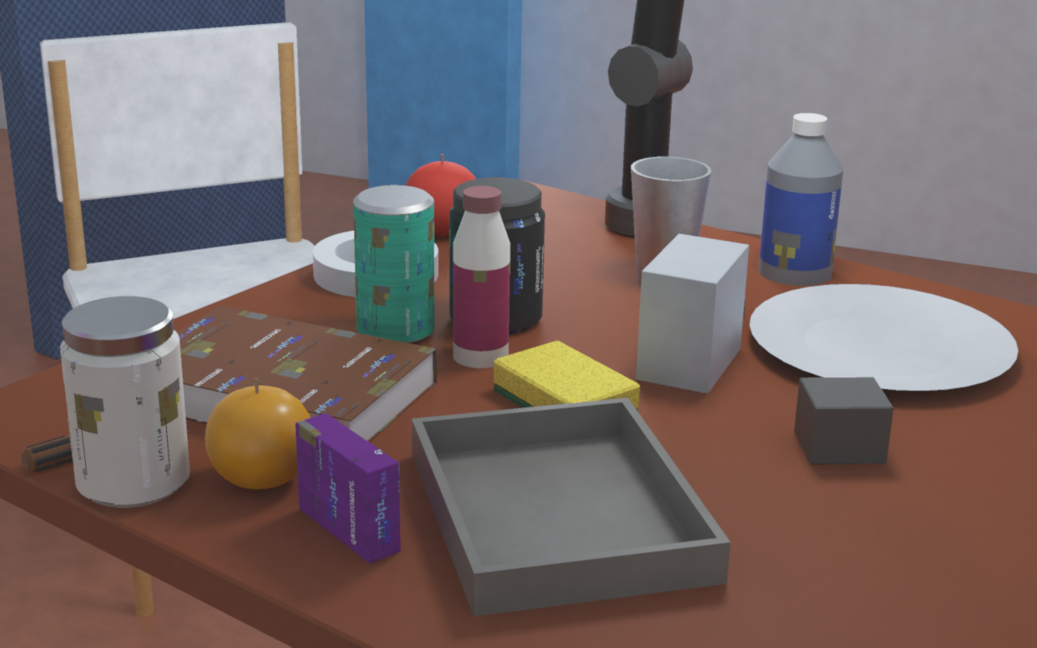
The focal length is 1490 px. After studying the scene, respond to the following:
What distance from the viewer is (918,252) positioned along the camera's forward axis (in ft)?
13.024

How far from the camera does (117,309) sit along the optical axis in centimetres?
98.4

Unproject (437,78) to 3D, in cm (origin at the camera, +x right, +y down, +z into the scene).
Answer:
(-21.8, -65.5, 397.9)

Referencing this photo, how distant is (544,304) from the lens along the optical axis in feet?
4.365

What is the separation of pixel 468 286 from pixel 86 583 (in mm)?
1544

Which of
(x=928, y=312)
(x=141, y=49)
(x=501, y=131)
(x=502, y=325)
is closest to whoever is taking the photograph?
(x=502, y=325)

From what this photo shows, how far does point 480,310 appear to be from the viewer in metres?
1.186

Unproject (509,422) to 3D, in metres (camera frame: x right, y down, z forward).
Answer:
(-0.006, 0.071, 1.070)

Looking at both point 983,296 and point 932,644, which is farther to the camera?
point 983,296

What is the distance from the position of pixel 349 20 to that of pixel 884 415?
3483 millimetres

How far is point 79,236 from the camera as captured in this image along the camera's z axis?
2514mm

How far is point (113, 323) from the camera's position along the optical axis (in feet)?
3.155

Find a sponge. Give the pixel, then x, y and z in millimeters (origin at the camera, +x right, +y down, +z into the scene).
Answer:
(558, 378), at (30, 41, 1127)

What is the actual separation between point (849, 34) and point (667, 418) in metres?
2.909

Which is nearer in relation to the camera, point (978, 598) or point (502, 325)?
point (978, 598)

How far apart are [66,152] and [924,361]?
1663 millimetres

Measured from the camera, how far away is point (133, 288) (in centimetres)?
246.6

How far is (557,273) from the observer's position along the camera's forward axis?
4.598 ft

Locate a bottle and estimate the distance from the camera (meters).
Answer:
(801, 206), 1.353 meters
